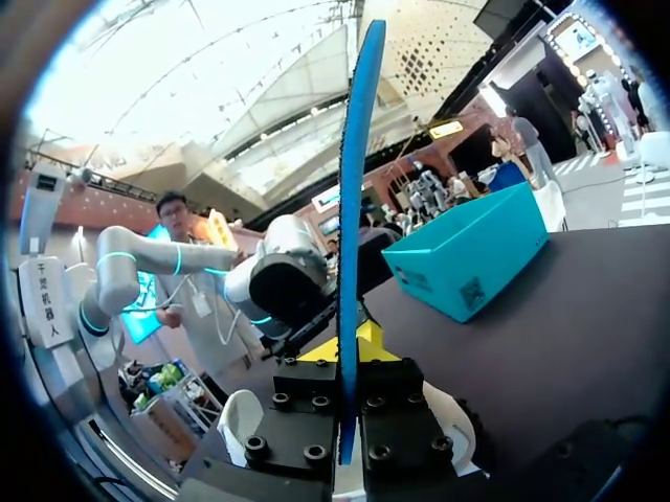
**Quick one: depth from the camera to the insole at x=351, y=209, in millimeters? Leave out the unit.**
70

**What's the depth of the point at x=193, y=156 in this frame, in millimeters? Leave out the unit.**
4136

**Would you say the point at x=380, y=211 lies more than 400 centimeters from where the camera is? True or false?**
true

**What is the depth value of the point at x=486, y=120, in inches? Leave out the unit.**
184.1

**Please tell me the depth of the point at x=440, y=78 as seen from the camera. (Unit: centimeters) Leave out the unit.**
442.5

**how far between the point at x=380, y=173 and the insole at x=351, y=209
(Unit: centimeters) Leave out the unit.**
755.3

